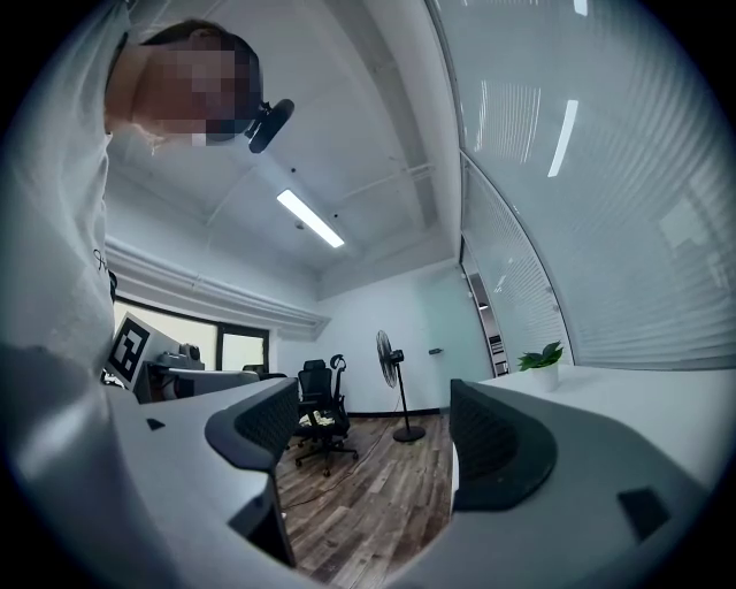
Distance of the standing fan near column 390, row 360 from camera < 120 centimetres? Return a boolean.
False

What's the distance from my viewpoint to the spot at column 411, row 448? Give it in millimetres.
1477 millimetres.

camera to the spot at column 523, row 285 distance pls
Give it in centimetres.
88.1 centimetres from the camera.

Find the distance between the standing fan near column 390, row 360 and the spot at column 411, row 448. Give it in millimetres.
Approximately 1014 millimetres.

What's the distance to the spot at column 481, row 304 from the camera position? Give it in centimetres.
243.8 centimetres.

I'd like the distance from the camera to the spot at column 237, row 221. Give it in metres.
I'd say 2.283 metres.

